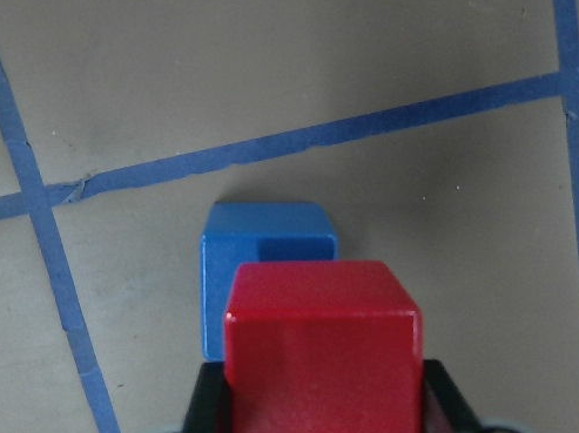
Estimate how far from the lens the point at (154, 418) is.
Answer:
The point at (154, 418) lies at roughly 26.2 cm from the camera.
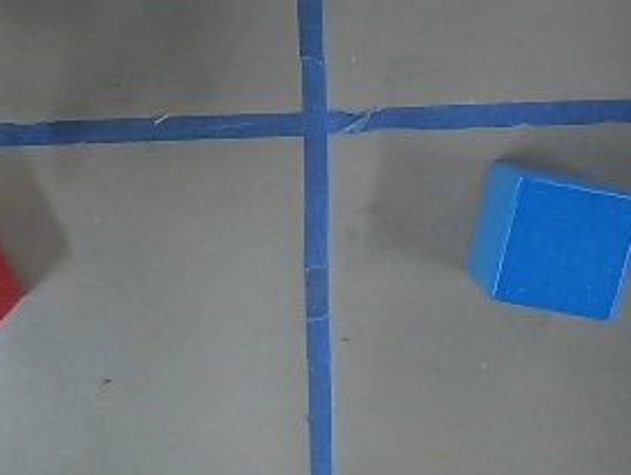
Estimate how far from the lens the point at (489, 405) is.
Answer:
The point at (489, 405) lies at roughly 46.6 cm from the camera.
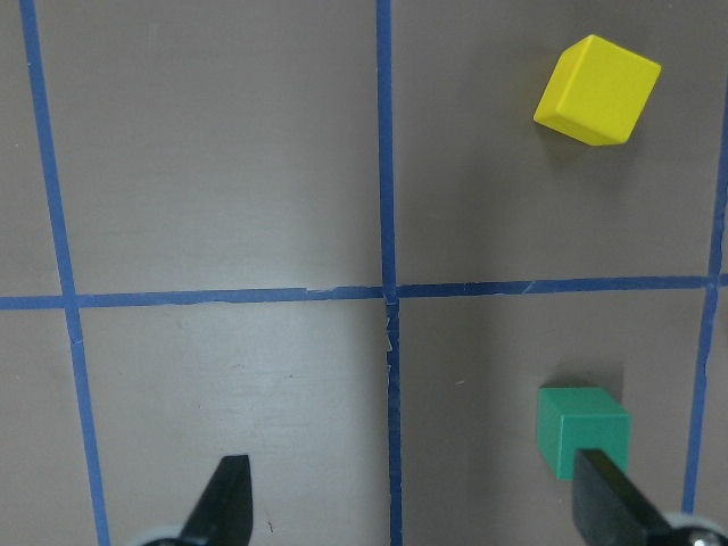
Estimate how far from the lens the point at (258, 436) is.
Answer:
The point at (258, 436) lies at roughly 41.1 cm from the camera.
